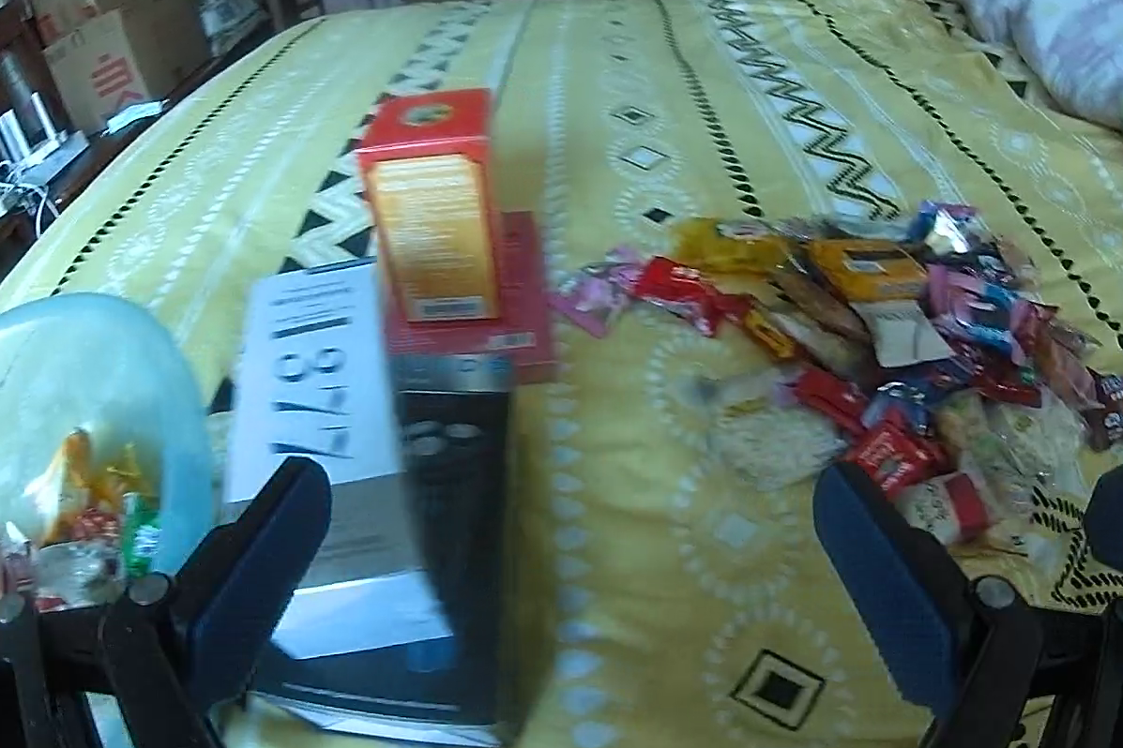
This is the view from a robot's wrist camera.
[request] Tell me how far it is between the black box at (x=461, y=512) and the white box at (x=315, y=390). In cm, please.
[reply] 7.7 centimetres.
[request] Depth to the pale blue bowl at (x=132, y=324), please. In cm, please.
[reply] 23.3 centimetres.
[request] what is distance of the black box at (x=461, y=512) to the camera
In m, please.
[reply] 0.220 metres.
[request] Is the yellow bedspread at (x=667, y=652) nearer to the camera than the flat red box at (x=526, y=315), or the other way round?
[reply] The yellow bedspread.
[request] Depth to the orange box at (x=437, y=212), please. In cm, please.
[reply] 32.2 centimetres.
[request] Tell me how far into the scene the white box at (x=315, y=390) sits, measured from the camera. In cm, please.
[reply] 18.9 centimetres.
